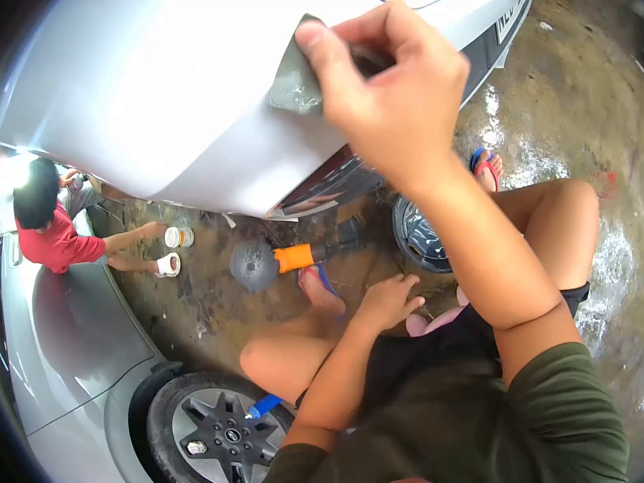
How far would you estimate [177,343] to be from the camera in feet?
3.92

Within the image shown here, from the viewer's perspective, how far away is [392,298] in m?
0.42

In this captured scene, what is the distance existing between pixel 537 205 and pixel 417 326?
532mm

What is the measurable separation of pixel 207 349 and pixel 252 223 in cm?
70.7

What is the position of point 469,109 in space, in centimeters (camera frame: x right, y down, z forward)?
(52.4, -49.5, 70.0)

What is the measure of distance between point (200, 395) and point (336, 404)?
0.78 metres

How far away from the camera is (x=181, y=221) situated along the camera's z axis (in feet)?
3.82

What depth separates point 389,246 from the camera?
2.683ft

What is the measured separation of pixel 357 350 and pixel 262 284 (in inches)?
18.79

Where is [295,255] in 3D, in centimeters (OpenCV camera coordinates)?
(-9.1, 4.8, 84.8)

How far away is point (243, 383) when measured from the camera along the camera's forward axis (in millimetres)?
982

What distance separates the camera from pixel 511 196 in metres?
0.40

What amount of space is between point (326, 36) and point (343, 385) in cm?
42.2

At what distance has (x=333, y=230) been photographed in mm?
904

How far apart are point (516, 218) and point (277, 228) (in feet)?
2.68

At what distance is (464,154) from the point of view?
73.0cm

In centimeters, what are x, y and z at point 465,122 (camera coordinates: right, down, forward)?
(50.0, -43.7, 70.8)

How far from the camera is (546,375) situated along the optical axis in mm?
117
